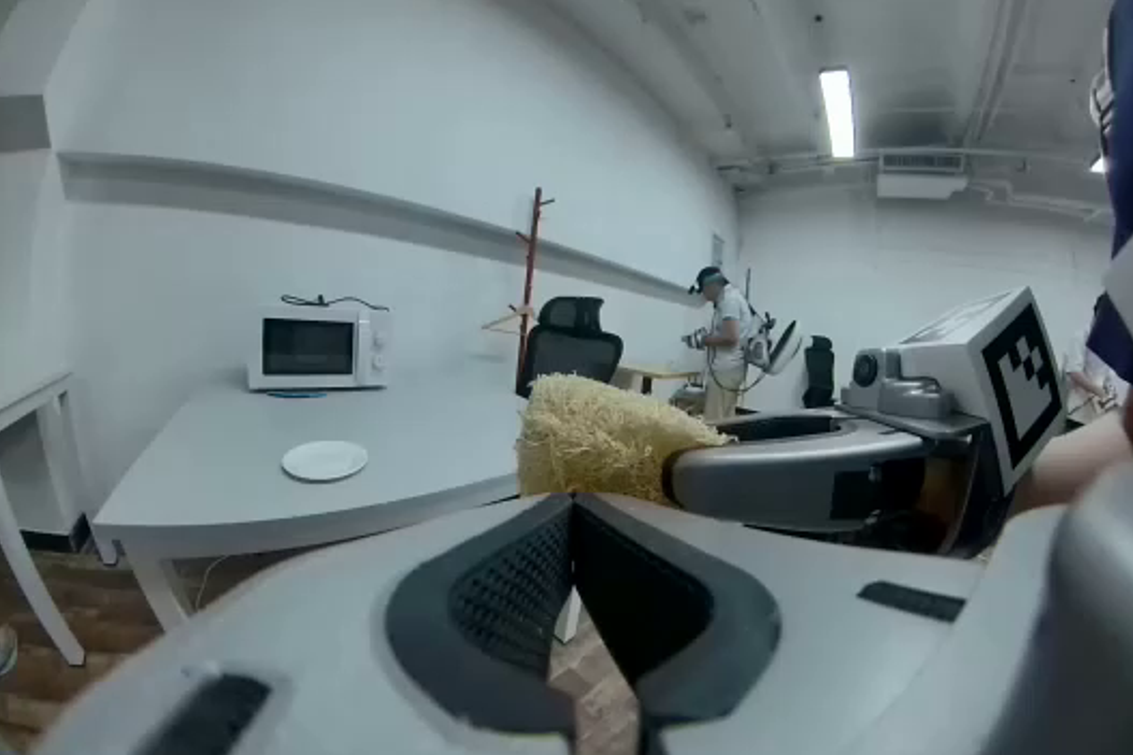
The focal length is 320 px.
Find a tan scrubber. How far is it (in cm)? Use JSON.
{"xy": [590, 435], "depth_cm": 12.0}
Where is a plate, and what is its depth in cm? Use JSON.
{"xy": [321, 461], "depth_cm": 47.1}
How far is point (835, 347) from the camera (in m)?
3.37
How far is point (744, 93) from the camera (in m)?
2.35
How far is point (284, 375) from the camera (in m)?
0.76
